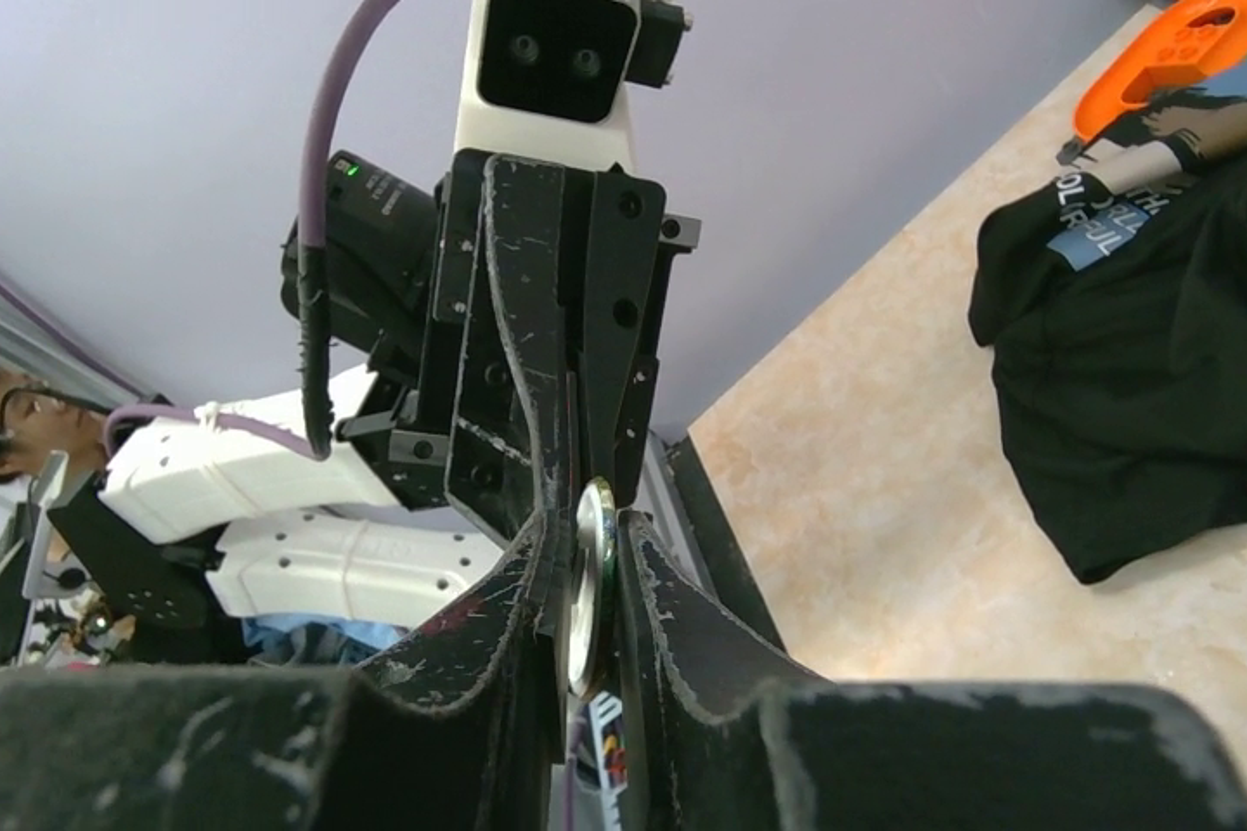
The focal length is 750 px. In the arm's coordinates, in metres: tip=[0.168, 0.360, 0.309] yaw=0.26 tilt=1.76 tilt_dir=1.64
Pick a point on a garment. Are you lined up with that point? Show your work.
Garment: at (1159, 312)
Where the gripper would land if lowered vertically: below the image
Gap right in the image ~ 0.162 m
Gap up in the image ~ 0.226 m
Image right, in the arm's axes = (cos(yaw), sin(yaw)) = (cos(0.26), sin(0.26)) = (0.966, 0.257)
Image up, in the arm's axes = (-sin(yaw), cos(yaw)) = (-0.257, 0.966)
Move = gap right * image right + gap up * image up = 0.162 * (0.966, 0.257) + 0.226 * (-0.257, 0.966) = (0.098, 0.260) m
New position = tip + move = (0.168, 0.360) + (0.098, 0.260) = (0.266, 0.620) m
Distance to move = sqrt(0.098**2 + 0.260**2) = 0.278 m
Lined up (within 0.02 m)? 0.278 >= 0.02, so no
